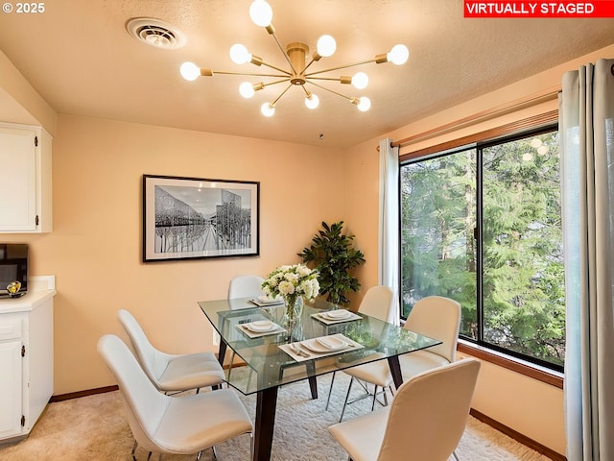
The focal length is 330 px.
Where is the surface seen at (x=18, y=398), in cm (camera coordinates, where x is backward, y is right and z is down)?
(-230, -203, 118)

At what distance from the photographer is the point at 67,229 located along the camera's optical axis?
294 centimetres

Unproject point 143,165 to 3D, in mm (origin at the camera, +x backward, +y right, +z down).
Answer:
(-3225, -1609, -637)

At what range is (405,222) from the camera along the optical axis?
3.52 m

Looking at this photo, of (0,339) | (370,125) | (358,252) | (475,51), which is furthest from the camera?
(358,252)

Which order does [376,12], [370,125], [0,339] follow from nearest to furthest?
1. [376,12]
2. [0,339]
3. [370,125]

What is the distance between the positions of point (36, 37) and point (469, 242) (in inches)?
128

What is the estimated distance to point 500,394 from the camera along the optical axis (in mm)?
2451

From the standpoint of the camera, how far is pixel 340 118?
10.2ft

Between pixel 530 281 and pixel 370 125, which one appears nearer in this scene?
pixel 530 281

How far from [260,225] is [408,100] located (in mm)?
2016

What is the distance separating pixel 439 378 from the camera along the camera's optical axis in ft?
4.10

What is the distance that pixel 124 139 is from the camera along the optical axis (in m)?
3.15

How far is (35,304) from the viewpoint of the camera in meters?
2.41

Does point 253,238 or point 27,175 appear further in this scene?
point 253,238

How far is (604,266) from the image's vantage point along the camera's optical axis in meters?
1.73

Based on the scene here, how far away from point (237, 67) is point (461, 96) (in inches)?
68.3

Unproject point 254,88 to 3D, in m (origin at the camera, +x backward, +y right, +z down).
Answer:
(-1.84, -0.29, -0.79)

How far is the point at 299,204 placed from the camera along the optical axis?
13.2 feet

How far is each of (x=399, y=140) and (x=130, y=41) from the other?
241 cm

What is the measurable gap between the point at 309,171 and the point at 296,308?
2.01 m

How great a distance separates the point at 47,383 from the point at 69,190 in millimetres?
1651

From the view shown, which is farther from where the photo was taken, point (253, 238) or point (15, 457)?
point (253, 238)
